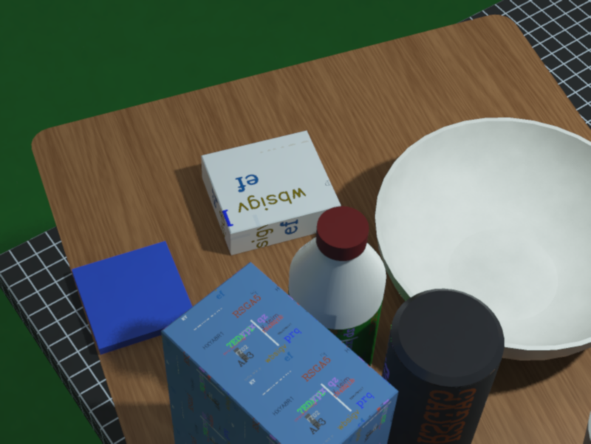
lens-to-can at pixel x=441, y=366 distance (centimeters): 63.5
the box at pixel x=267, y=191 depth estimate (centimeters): 82.6
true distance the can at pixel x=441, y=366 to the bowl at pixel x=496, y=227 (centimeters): 23.1
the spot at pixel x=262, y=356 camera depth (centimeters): 58.3
